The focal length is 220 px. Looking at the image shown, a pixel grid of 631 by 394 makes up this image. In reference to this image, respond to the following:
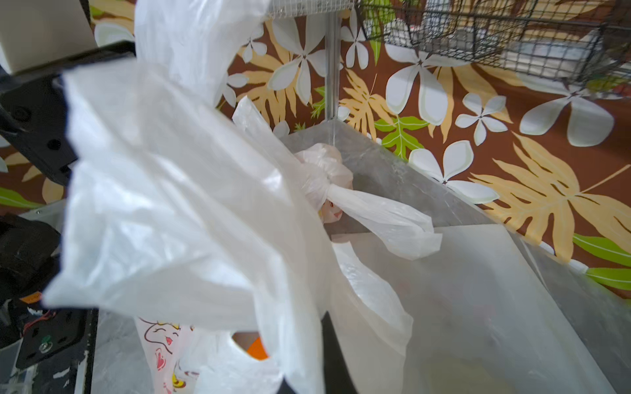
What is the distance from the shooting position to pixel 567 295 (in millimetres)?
354

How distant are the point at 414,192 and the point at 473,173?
13.1 cm

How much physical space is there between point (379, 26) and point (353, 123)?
11.23 inches

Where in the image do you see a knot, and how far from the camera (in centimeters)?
(315,185), 32.4 centimeters

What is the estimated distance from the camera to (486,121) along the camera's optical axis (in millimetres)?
439

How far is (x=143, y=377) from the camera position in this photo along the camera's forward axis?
29.9 cm

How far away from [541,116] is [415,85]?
0.824 feet

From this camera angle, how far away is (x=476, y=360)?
296 mm

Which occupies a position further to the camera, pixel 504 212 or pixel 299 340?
pixel 504 212

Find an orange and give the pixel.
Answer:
(258, 347)

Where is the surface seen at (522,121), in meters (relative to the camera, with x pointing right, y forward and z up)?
(0.369, 0.392, 0.124)

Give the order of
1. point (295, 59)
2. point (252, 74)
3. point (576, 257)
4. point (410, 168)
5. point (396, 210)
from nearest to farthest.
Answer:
point (396, 210) → point (576, 257) → point (410, 168) → point (252, 74) → point (295, 59)

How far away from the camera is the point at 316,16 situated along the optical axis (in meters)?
0.654

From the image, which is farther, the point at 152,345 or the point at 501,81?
the point at 501,81

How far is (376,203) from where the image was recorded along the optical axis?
0.947 ft

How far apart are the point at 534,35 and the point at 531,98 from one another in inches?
3.46

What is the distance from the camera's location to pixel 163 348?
0.308 m

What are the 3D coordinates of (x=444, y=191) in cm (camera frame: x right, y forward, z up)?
(30.9, 52.3, 1.0)

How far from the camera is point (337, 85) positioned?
2.568ft
